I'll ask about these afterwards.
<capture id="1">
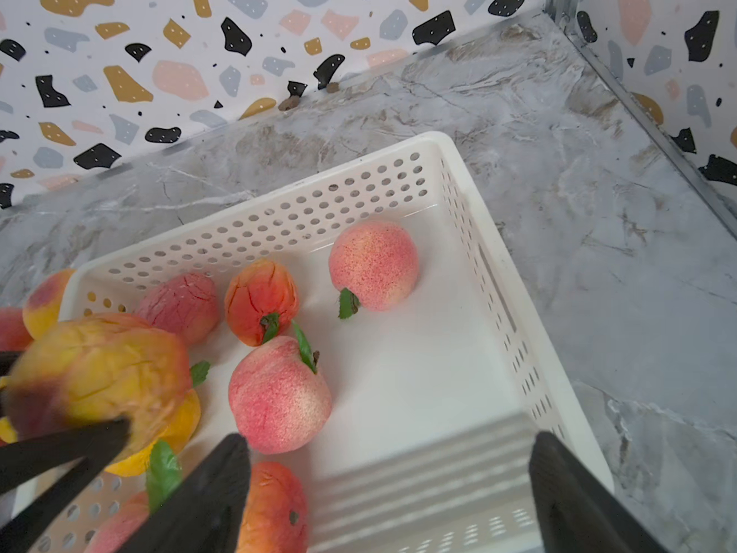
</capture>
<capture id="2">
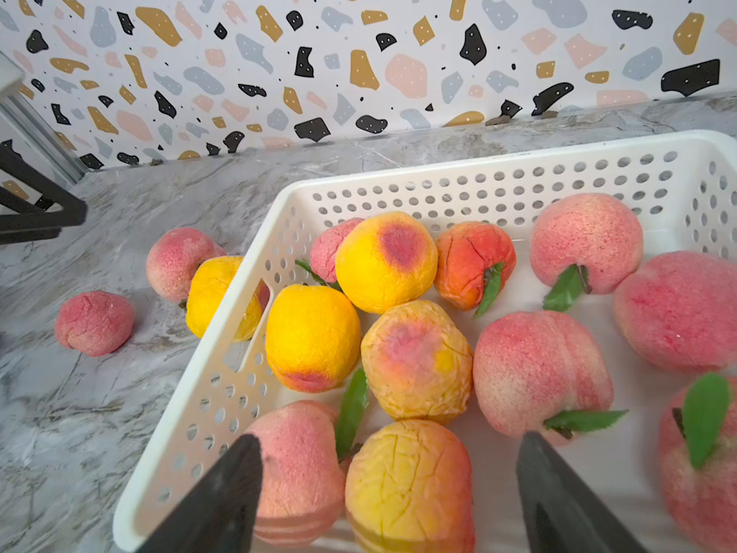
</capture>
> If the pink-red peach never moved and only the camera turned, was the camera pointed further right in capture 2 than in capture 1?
No
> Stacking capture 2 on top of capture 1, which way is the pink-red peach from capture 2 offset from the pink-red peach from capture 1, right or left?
Right
